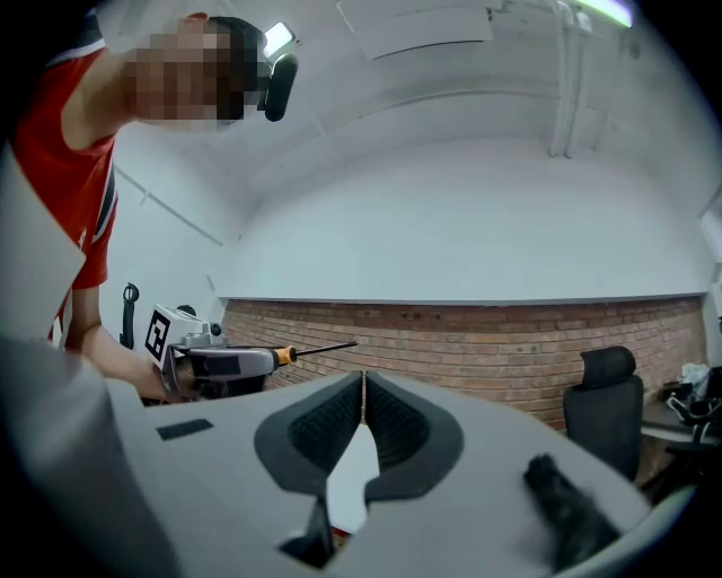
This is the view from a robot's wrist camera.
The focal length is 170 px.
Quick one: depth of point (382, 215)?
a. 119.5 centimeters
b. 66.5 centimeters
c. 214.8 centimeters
a.
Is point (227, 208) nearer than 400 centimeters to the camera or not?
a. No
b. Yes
b.
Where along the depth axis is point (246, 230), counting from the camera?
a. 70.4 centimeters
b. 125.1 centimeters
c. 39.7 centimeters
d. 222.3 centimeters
d.
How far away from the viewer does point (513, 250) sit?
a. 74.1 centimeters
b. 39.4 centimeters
a.
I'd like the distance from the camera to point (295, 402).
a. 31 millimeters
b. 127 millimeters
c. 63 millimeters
c.
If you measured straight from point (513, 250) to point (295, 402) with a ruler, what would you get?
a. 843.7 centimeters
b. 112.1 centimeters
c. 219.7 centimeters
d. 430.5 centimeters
b.
